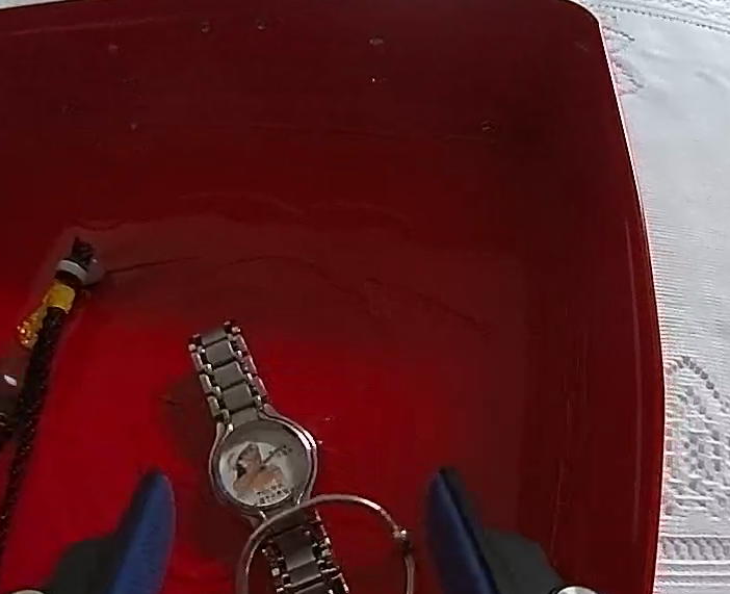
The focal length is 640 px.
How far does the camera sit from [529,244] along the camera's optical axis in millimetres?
208

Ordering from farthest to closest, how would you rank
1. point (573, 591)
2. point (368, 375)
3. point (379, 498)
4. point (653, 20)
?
1. point (653, 20)
2. point (368, 375)
3. point (379, 498)
4. point (573, 591)

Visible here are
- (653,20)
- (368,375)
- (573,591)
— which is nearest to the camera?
(573,591)

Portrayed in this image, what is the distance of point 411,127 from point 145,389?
0.424 ft

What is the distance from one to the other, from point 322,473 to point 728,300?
0.482 feet

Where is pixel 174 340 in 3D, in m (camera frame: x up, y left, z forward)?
(-0.014, 0.060, 0.197)

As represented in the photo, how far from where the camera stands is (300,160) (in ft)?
0.77

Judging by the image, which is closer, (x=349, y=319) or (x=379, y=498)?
(x=379, y=498)

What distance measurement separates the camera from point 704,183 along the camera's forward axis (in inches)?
8.80

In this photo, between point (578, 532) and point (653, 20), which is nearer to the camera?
point (578, 532)

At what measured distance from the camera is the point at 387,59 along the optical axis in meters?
0.21

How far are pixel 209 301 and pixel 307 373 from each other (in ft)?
0.14

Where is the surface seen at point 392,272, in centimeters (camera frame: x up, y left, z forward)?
(0.8, -0.9, 20.8)

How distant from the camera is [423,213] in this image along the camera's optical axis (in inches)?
8.66

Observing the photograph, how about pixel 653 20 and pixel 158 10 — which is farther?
pixel 653 20

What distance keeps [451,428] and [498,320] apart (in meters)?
0.04

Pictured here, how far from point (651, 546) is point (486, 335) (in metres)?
0.10

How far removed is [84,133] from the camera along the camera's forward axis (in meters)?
0.24

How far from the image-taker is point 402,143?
23.0 cm

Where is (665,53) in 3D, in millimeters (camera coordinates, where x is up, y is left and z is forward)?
(117, -147, 268)

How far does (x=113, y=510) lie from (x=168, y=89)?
15.1 cm

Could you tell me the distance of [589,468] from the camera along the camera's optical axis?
14.1 centimetres

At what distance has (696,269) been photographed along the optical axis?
0.662 ft
